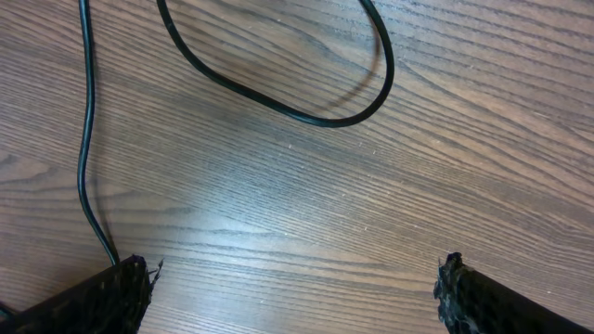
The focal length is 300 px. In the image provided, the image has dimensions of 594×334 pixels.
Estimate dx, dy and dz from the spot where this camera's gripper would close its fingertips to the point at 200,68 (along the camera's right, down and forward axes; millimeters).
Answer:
(-52, -88, 68)

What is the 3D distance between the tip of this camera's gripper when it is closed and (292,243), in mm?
174

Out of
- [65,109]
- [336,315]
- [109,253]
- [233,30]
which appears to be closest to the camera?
[233,30]

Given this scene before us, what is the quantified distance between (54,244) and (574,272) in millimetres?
477

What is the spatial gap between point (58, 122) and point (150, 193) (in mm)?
83

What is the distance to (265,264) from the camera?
276mm

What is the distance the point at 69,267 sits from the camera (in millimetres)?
279

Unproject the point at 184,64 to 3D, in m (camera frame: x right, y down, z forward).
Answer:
(-0.079, -0.071, 0.208)

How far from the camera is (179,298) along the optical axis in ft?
0.962

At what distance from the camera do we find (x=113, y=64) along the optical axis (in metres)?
0.208

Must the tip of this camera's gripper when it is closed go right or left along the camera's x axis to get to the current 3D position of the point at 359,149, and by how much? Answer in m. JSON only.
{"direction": "right", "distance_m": 0.048}

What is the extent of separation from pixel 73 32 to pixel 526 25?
0.301m

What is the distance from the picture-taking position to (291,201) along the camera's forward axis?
0.819 feet

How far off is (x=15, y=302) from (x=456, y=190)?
1.403 ft

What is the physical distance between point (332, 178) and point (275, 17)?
12.4cm

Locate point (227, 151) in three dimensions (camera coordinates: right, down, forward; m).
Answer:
(-0.054, -0.012, 0.233)

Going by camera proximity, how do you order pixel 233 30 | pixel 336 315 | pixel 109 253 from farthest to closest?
pixel 336 315 → pixel 109 253 → pixel 233 30

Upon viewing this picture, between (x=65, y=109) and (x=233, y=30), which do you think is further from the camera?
(x=65, y=109)

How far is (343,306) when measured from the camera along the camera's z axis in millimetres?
296

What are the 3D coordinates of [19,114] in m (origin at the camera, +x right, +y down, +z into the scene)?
(-0.207, -0.039, 0.222)

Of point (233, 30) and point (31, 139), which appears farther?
point (31, 139)

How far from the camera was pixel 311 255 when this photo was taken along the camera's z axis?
0.271 m

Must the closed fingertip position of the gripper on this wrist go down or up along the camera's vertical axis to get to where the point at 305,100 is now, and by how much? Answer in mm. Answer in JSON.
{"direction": "up", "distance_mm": 82}

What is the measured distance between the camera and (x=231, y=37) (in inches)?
7.90

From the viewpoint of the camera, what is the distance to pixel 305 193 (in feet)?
0.809

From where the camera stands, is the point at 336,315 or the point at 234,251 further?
the point at 336,315

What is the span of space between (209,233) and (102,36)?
0.548 feet
